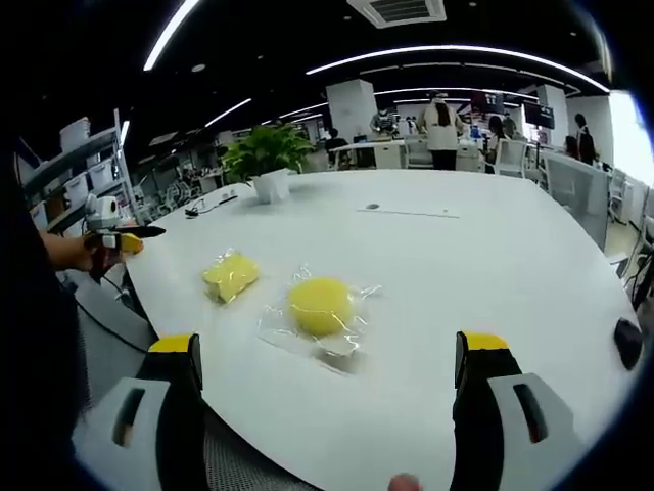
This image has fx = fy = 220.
[INFO] estimated width of the round yellow silicone block (millimeters): 74
[INFO] viewer distance to the potted plant (millimeters): 730
[INFO] camera depth of the round yellow silicone block (millimeters): 251
[INFO] the round yellow silicone block at 321,306 distance from the potted plant at 262,158 (millimeters): 661
